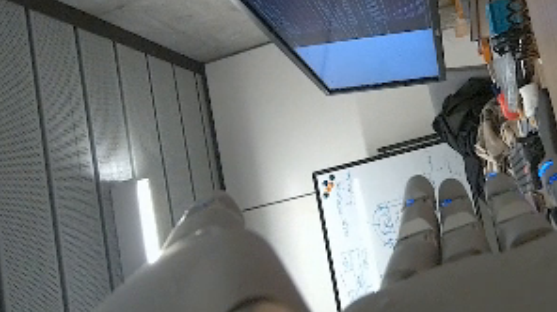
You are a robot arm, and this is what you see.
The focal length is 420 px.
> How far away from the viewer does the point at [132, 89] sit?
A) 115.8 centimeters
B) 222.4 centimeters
B) 222.4 centimeters
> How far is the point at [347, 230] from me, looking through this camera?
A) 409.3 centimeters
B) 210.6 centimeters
B) 210.6 centimeters
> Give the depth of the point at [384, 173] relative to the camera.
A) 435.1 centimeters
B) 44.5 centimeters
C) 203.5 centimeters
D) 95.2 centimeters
C) 203.5 centimeters
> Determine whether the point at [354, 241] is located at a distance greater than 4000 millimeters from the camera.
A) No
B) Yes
A) No
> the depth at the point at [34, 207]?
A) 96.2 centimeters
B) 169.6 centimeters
B) 169.6 centimeters
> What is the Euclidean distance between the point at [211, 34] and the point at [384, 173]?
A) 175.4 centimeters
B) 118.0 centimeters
B) 118.0 centimeters
